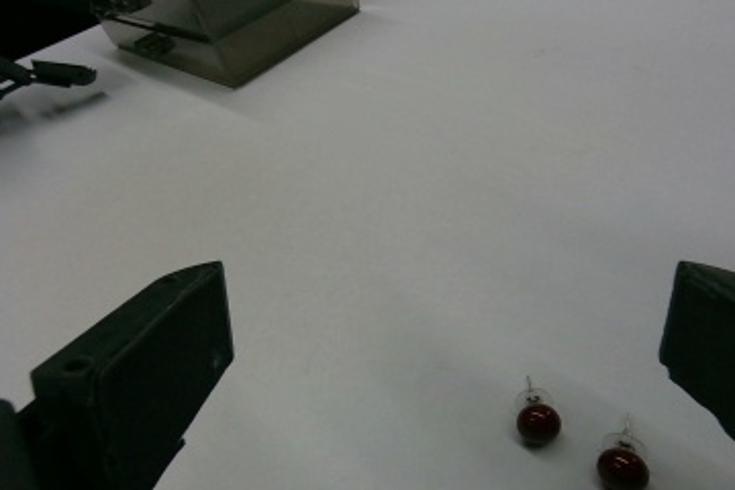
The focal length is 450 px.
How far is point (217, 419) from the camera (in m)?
0.146
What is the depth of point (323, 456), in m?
0.131
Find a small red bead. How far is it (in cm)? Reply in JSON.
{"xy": [537, 423], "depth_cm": 11.9}
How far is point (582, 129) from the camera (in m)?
0.210
